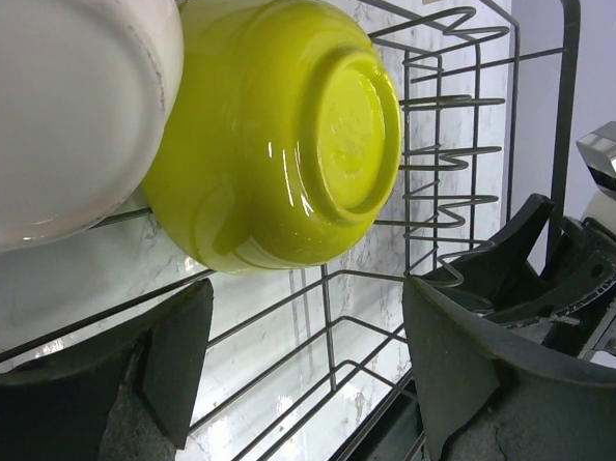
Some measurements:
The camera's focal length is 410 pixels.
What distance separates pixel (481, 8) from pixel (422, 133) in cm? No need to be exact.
About 23 cm, straight-line.
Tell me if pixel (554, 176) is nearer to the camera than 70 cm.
Yes.
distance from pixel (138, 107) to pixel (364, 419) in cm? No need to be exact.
The distance is about 32 cm.
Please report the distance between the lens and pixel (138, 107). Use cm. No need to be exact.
The camera is 9 cm from pixel (138, 107).
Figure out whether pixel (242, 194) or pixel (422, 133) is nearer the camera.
Pixel (242, 194) is the nearer one.
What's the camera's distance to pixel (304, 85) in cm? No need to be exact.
12 cm, roughly.
